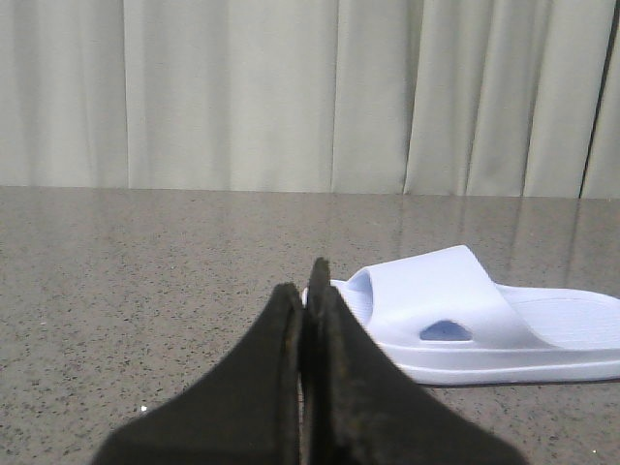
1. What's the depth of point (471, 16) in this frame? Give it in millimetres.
~697 mm
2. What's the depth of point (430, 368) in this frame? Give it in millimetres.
~289 mm
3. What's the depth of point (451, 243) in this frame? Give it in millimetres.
~546 mm
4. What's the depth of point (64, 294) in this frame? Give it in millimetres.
~391 mm
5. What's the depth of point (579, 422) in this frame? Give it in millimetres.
~261 mm
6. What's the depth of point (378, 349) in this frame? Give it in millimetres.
~90 mm
